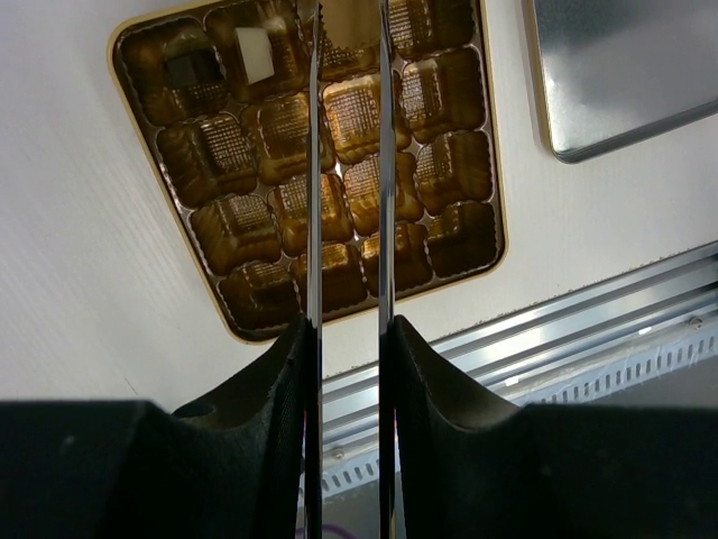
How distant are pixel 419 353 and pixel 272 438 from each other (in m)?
0.05

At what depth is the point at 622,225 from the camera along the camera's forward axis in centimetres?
35.2

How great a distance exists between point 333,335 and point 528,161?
0.19 metres

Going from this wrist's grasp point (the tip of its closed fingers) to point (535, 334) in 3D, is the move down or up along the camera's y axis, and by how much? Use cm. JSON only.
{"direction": "down", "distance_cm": 3.6}

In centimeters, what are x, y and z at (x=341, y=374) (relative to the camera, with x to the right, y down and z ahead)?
(-1.5, 8.4, 36.3)

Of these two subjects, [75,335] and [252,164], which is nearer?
[252,164]

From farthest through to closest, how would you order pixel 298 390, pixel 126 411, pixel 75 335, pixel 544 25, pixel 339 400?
pixel 339 400, pixel 75 335, pixel 544 25, pixel 298 390, pixel 126 411

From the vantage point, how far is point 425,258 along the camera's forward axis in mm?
280

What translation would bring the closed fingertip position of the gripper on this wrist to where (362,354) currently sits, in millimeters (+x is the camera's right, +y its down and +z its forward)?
(6, 49, 209)

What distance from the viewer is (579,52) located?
0.29m

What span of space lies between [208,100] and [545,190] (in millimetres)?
240

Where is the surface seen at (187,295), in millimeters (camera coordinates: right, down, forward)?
(-122, 17, 311)

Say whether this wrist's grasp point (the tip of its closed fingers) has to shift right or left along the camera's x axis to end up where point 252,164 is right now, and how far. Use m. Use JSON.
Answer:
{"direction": "left", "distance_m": 0.056}

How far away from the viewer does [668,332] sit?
410mm

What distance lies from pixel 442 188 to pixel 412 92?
57 mm

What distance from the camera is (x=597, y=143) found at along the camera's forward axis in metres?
0.32

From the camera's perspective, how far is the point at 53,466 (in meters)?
0.03

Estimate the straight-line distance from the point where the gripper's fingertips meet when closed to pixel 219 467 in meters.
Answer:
0.10

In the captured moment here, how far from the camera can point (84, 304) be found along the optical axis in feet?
0.98

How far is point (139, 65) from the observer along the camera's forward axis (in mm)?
211

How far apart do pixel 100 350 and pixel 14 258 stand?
0.08 metres

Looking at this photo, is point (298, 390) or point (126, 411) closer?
point (126, 411)

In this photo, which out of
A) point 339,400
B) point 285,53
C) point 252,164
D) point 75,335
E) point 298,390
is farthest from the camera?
point 339,400

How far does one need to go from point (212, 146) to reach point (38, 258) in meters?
0.15

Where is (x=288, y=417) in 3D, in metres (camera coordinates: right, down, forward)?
(-0.013, 0.027, 0.083)

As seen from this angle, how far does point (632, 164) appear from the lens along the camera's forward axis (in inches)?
13.01

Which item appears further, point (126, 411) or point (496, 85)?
point (496, 85)
